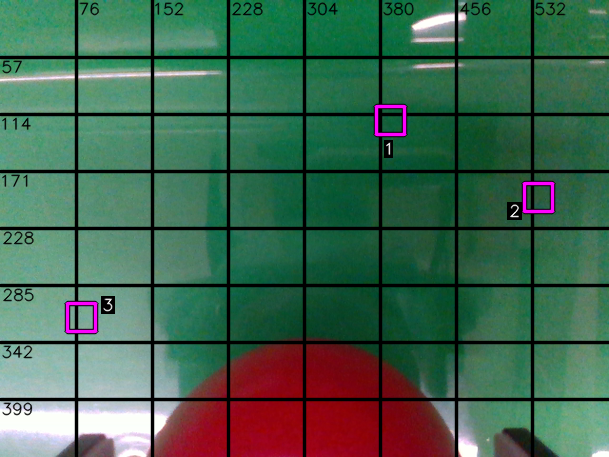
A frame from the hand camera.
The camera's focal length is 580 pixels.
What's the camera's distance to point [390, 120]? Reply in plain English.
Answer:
Estimated at 16.1 cm.
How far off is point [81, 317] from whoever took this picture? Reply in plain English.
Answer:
16.9 cm from the camera.
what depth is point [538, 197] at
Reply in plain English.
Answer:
Approximately 16.3 cm.
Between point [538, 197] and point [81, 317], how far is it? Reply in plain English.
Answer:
Roughly 13.4 cm.
